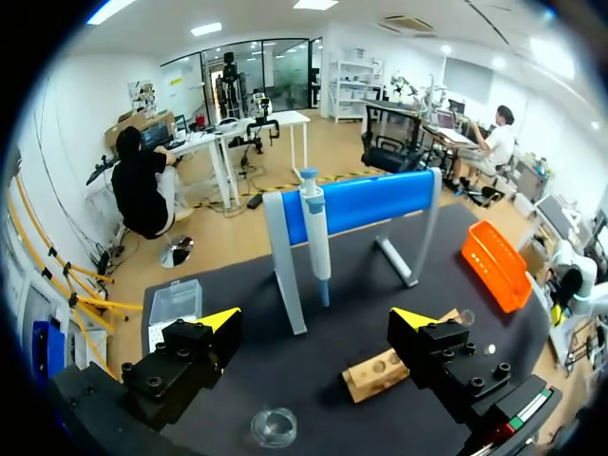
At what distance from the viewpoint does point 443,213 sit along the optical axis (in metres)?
0.633

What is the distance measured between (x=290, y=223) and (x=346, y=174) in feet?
7.289

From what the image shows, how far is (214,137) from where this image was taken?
4.271ft

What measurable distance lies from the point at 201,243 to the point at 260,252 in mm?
566

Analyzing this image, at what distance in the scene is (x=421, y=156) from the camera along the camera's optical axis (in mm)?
1387

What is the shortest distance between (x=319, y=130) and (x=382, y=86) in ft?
7.095

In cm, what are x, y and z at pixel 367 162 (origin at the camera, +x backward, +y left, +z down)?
(-155.7, -43.8, -62.3)

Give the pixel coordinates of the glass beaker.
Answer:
(274, 428)

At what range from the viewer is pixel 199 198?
6.528 ft

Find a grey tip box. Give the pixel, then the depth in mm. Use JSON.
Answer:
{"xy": [176, 304], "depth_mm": 383}

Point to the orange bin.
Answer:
(496, 267)

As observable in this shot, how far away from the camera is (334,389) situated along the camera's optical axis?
29.5 centimetres

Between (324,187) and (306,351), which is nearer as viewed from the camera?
(324,187)

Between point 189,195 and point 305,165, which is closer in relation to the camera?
point 305,165

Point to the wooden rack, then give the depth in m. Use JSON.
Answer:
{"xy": [380, 371], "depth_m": 0.248}

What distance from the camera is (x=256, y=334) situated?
36.7cm

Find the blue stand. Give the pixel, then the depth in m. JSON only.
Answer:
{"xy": [370, 199], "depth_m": 0.272}

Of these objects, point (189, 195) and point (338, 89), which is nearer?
point (189, 195)

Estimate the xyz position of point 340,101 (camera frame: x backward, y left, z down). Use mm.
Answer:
(-3611, -566, -2955)

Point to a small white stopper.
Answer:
(489, 351)

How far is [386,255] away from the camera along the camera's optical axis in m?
0.507

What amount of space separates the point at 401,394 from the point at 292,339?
251 millimetres

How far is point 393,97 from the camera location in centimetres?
386.8
